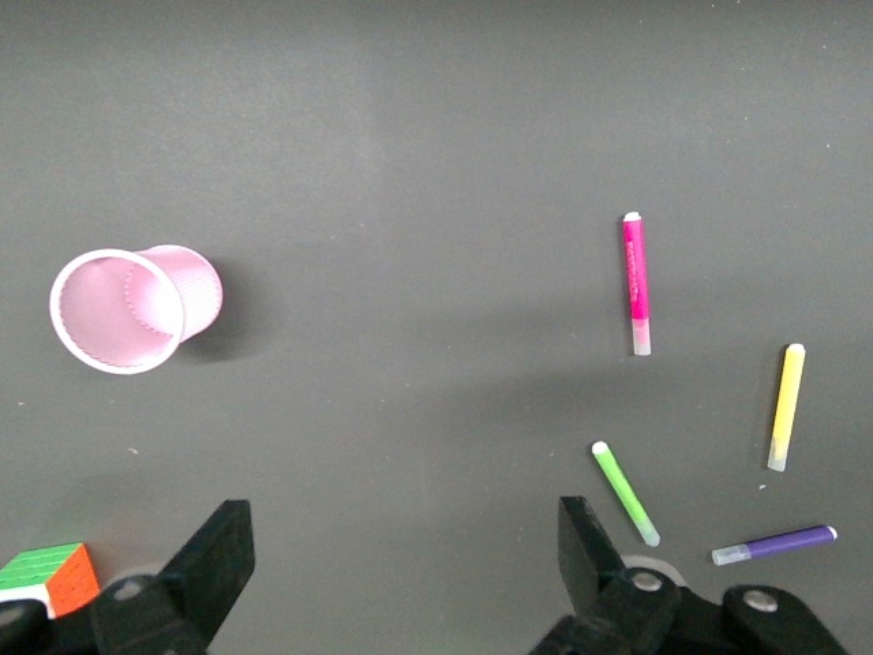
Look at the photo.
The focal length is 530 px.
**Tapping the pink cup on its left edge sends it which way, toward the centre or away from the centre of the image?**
toward the centre

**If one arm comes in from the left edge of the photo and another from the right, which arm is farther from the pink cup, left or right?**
right

